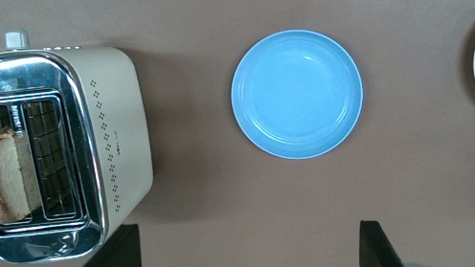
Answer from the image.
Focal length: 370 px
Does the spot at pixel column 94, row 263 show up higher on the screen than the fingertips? no
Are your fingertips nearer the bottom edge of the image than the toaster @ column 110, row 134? yes
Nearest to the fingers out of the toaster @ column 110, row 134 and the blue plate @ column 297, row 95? toaster
